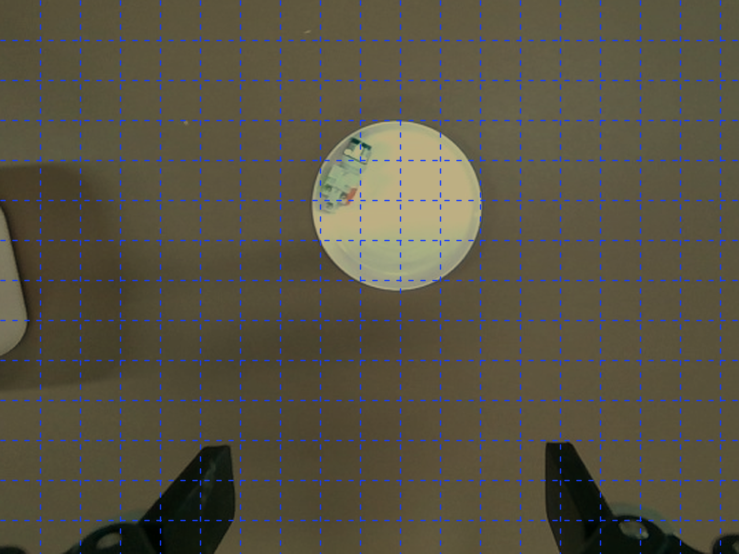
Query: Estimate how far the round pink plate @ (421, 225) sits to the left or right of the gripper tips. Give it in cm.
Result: 1.2cm right
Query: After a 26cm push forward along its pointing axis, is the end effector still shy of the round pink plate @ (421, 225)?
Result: yes
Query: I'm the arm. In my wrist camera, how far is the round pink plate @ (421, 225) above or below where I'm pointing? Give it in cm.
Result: 4.9cm up
